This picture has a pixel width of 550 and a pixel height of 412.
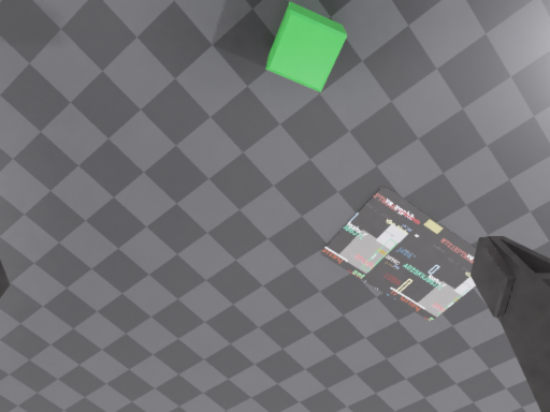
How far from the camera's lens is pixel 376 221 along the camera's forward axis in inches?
10.05

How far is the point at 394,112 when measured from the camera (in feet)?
0.739

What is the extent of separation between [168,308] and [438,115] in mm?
192

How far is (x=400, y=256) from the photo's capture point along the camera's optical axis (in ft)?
0.874

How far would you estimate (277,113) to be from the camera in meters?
0.228

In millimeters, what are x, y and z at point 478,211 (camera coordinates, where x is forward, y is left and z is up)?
(251, -107, -3)

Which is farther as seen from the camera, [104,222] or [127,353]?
[127,353]

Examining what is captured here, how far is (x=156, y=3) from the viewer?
0.205 m

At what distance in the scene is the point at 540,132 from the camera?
0.228 meters

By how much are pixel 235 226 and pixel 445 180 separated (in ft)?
0.370

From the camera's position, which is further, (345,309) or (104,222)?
(345,309)

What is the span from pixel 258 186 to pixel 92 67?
0.097 meters

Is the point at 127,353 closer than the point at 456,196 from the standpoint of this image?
No

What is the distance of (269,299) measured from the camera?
28.7cm

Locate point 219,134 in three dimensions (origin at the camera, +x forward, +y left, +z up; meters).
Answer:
(0.235, 0.027, 0.035)

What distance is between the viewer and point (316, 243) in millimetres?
265

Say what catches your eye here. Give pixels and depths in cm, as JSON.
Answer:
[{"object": "card", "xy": [404, 254], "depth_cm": 26.6}, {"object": "cube", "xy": [305, 47], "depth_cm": 18.8}]

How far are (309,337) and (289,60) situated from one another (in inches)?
7.12
